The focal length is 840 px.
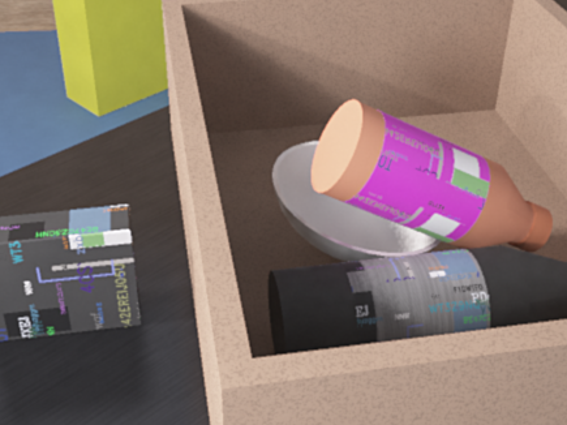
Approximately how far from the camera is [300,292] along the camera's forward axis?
1.497 ft

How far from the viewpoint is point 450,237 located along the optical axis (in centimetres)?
49.5

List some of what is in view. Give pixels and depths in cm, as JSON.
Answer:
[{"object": "bottle", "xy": [447, 295], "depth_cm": 46.3}, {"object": "box", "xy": [54, 271], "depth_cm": 48.7}]

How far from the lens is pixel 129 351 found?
0.51m

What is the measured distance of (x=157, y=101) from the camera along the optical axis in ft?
7.49

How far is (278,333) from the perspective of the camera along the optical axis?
1.556 feet

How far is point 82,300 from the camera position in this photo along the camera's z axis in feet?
1.65

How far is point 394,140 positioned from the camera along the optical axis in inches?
18.21

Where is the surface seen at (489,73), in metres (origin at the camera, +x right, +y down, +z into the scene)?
(0.178, -0.120, 0.719)

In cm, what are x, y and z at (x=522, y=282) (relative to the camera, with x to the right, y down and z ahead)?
(13.3, 3.9, 47.1)

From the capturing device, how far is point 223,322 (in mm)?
353
